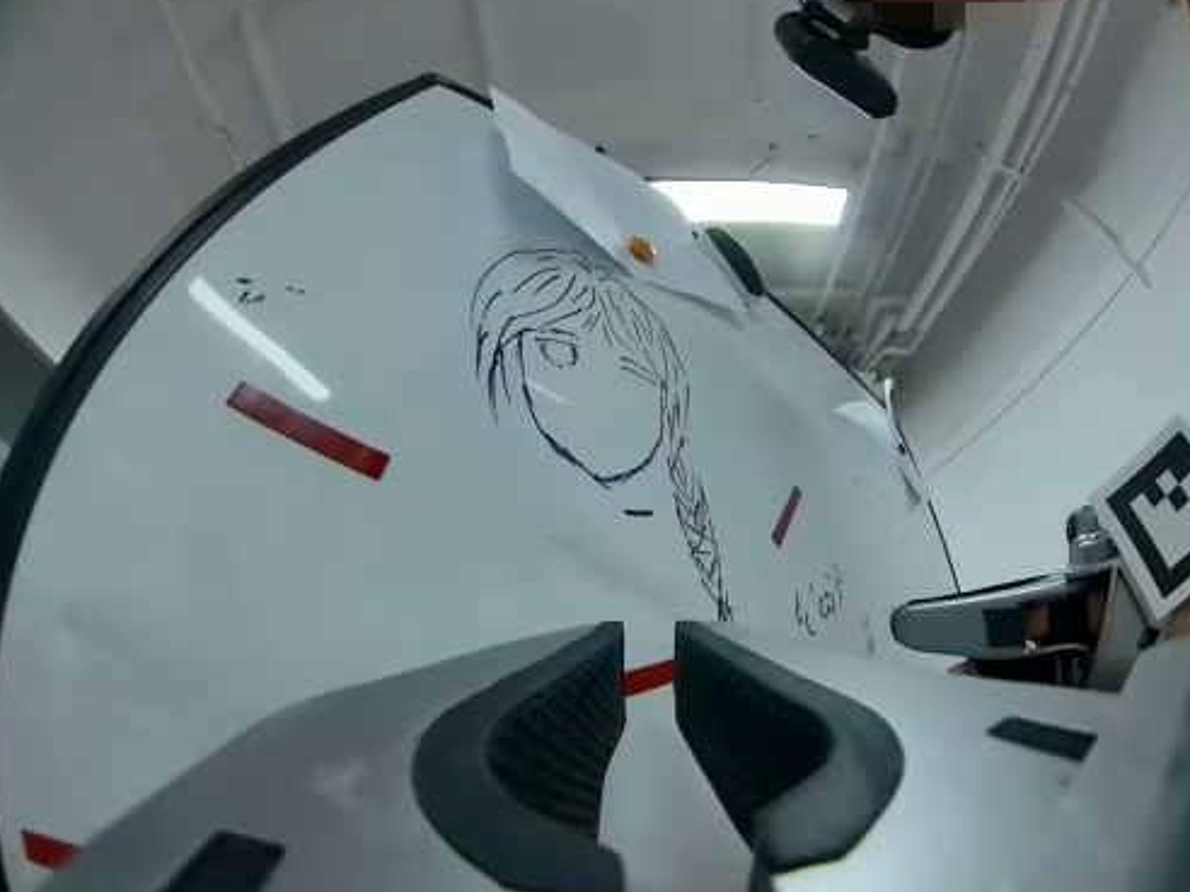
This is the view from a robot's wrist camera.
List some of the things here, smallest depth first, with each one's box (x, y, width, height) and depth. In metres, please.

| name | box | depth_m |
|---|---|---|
| red tape strip | [622, 660, 53, 39] | 0.141 |
| white paper sheet | [491, 89, 252, 225] | 0.317 |
| white paper sheet | [837, 399, 92, 104] | 0.677 |
| fluorescent ceiling light | [651, 181, 198, 46] | 1.419 |

